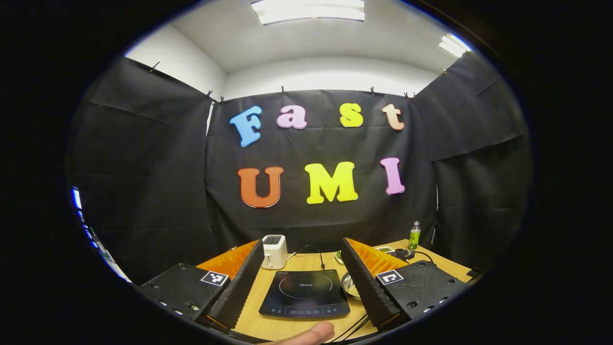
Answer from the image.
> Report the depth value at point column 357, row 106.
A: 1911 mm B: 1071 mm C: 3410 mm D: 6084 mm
B
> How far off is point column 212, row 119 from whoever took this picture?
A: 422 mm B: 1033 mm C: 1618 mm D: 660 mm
B
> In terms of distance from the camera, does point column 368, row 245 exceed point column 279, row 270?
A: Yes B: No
A
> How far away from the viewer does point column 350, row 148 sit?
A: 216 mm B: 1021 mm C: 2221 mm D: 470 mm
B
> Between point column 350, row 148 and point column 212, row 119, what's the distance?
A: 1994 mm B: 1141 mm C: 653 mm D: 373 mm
B
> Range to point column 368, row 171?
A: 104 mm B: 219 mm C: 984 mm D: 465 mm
C
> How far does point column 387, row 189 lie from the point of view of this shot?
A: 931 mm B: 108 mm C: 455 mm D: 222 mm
A
